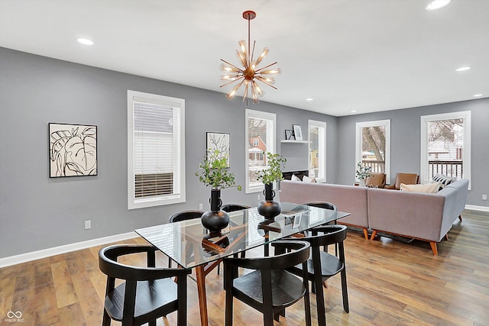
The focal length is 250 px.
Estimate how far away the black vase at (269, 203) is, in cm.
244.9
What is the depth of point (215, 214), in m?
1.979
